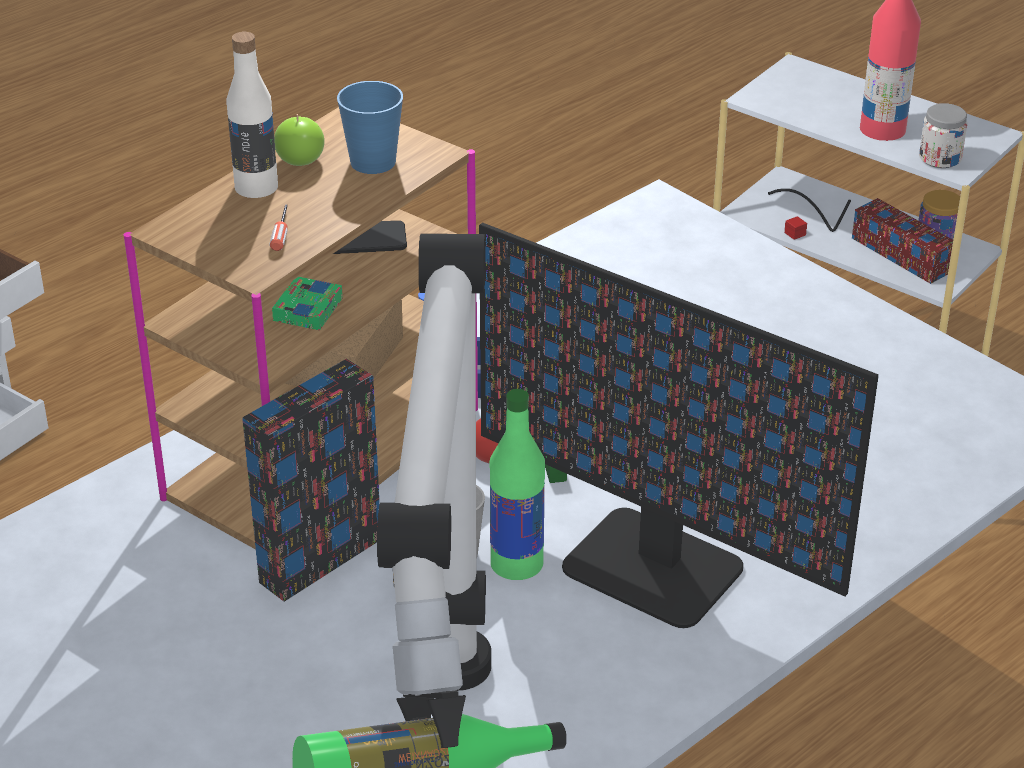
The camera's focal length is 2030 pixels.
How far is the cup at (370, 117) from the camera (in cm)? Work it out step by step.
Actual size ≈ 13.0 cm
Edge pixels: (370, 81), (370, 173)
Size in pixels = 173 − 81 = 92 px
Distance = focal length × actual size ÷ size in pixels = 2030 × 13.0 ÷ 92 = 286.8 cm
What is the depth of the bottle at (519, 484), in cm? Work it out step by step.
Actual size ≈ 7.4 cm
Edge pixels: (490, 484), (544, 484)
Size in pixels = 544 − 490 = 54 px
Distance = focal length × actual size ÷ size in pixels = 2030 × 7.4 ÷ 54 = 278.2 cm
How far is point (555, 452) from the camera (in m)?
2.871
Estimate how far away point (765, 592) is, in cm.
284.5
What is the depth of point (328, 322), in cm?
281.6
